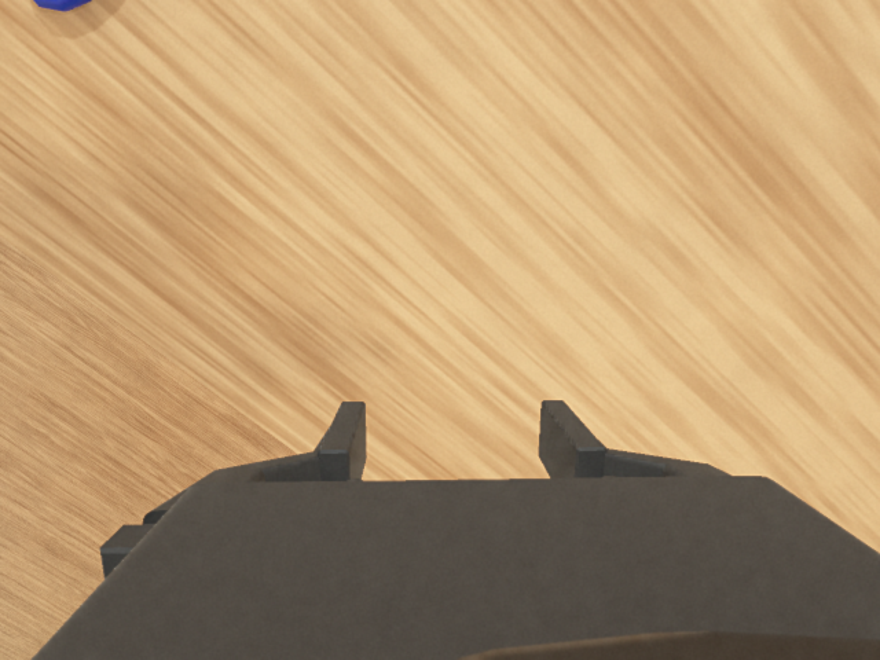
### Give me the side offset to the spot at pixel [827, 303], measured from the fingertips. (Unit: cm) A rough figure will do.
right: 14 centimeters

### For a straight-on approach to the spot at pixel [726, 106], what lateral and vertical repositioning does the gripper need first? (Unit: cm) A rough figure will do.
right: 9 centimeters / up: 9 centimeters

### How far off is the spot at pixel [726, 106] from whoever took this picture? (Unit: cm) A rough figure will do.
14 centimeters

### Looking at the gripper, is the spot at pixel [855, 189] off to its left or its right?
right

